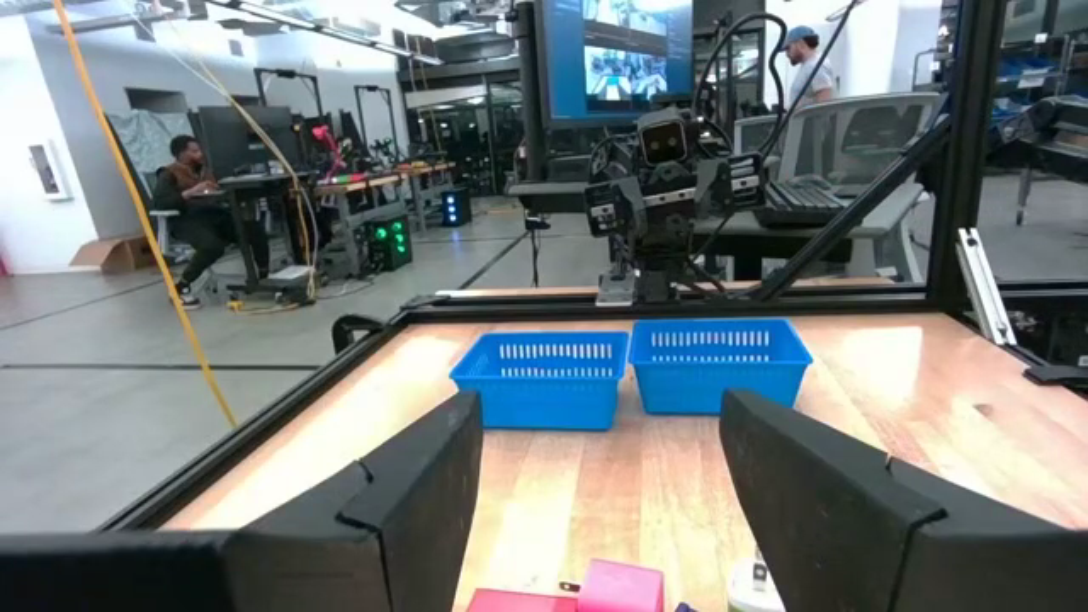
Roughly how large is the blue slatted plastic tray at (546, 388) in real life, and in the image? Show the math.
Physical span ≈ 13.9 cm
Edges: (456, 380), (617, 380)
Apparent span = 617 - 456 = 161 px
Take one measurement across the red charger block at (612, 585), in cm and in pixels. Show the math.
Physical span ≈ 4.2 cm
Edges: (582, 585), (662, 585)
Apparent span = 662 - 582 = 80 px
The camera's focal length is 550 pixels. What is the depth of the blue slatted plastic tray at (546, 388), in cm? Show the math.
Depth = focal length · physical span / apparent span = 550 · 13.9 / 161 = 47.5 cm
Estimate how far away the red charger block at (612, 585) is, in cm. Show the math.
Depth = focal length · physical span / apparent span = 550 · 4.2 / 80 = 28.9 cm
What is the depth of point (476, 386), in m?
0.47
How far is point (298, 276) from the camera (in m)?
4.17
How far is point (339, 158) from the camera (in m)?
4.69
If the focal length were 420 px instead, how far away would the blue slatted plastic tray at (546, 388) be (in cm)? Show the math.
Depth = focal length · physical span / apparent span = 420 · 13.9 / 161 = 36.3 cm
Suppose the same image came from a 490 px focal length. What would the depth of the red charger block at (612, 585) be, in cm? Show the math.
Depth = focal length · physical span / apparent span = 490 · 4.2 / 80 = 25.7 cm
